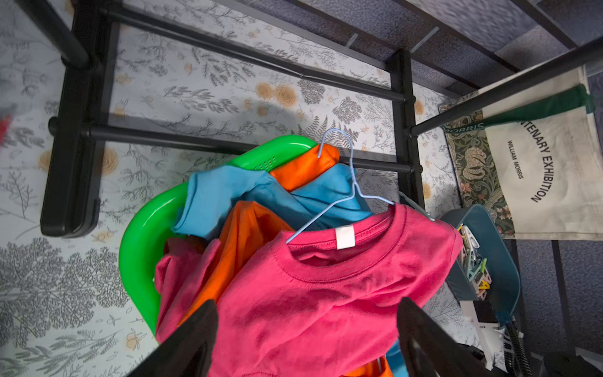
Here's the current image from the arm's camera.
Q1. Would the orange shirt near (302,169) be narrow enough to fit between fingers spread 21 mm apart? Answer in JSON.
A1. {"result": false}

Q2. In the wrist camera's frame, what's the left/right, up/down and forward/back translation from the pink t-shirt near (308,303) to the orange shirt near (302,169)? Use mm. Use signs: + is left and down and forward. Answer in JSON.
A2. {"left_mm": 8, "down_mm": -145, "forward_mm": 74}

